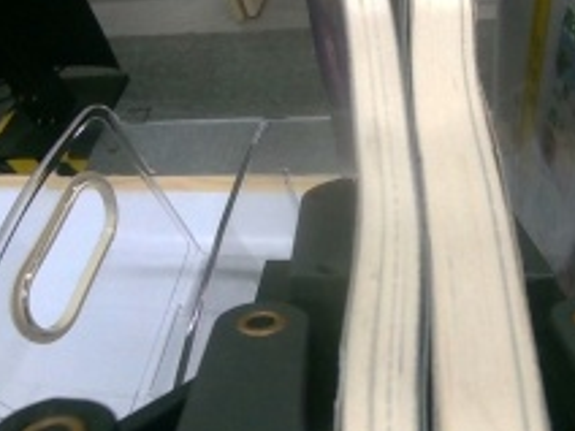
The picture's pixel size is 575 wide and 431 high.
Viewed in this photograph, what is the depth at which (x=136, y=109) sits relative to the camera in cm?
157.8

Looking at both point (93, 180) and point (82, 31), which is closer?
point (93, 180)

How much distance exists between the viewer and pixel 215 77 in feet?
5.189

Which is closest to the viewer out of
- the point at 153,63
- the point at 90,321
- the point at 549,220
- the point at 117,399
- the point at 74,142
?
the point at 549,220

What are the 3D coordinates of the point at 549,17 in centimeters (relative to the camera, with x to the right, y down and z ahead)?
(7.4, -5.6, 15.9)

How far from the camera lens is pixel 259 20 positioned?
1699mm

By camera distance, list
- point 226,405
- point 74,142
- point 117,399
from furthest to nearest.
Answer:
point 117,399 > point 74,142 > point 226,405

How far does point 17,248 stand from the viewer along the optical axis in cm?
24.8

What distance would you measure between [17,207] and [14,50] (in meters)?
1.311

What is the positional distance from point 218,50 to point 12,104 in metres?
0.550

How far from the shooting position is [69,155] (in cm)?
27.9

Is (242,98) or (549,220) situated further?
(242,98)

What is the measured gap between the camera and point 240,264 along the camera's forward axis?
35.3 centimetres

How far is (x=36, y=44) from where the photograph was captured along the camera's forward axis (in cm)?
140.3

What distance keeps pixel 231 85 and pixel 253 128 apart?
1306 millimetres

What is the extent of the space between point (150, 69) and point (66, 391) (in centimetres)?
142.5

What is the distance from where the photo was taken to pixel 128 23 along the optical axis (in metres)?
1.850

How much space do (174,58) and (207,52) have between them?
0.316ft

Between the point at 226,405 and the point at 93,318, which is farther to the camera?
the point at 93,318

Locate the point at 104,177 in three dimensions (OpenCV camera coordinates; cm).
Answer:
(-8.7, -1.9, 29.2)

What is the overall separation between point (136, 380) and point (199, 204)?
130mm

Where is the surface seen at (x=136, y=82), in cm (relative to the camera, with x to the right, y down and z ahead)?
(-40.9, -36.7, 165.1)

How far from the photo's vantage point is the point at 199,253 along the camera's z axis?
404mm
